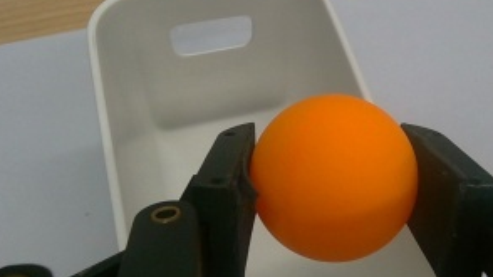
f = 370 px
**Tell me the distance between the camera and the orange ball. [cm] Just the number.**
8

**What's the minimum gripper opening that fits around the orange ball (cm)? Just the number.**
4

